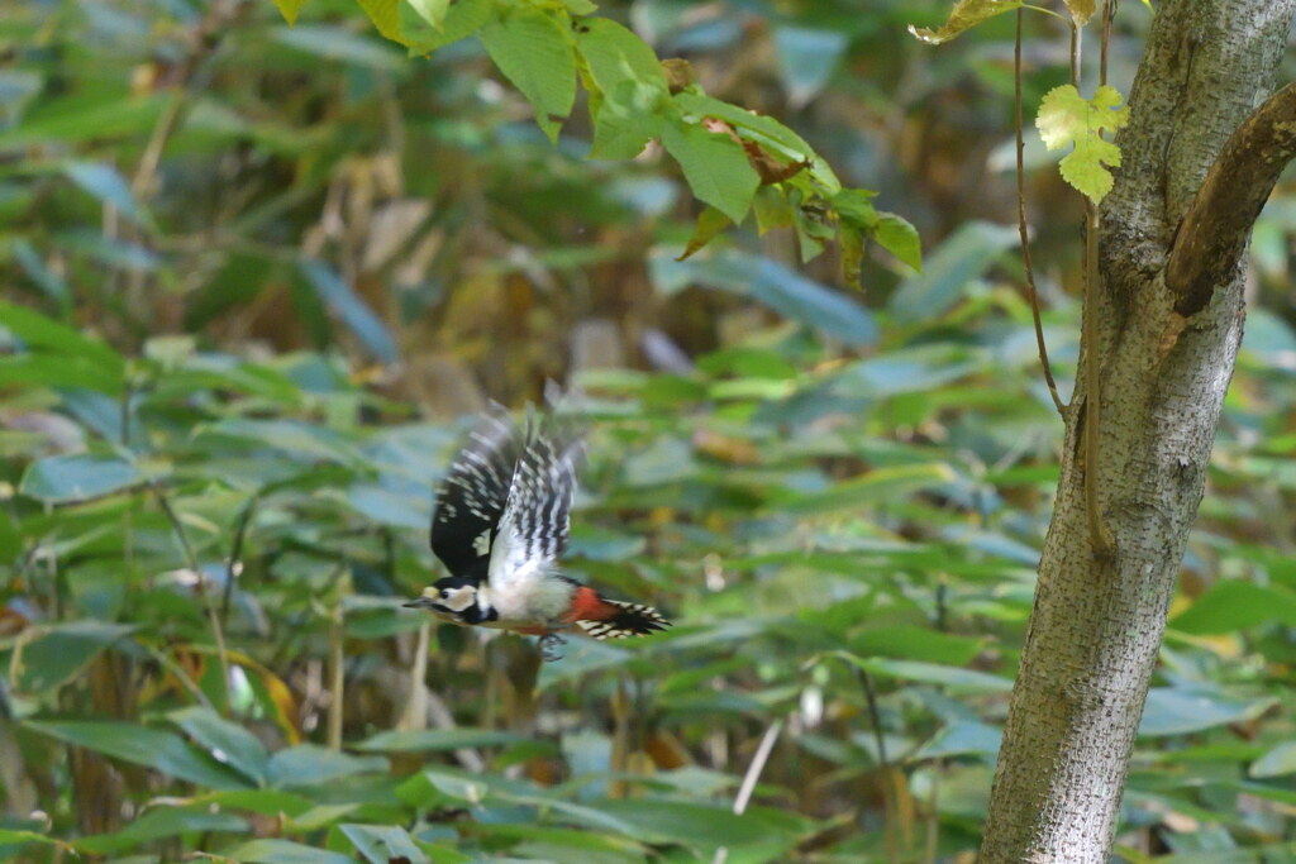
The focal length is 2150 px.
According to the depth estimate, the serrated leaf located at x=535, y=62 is 1.44 m from the camera.
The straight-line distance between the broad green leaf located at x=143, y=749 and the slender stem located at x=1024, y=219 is 0.86 m.
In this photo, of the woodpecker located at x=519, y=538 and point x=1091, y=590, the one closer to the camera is point x=1091, y=590.
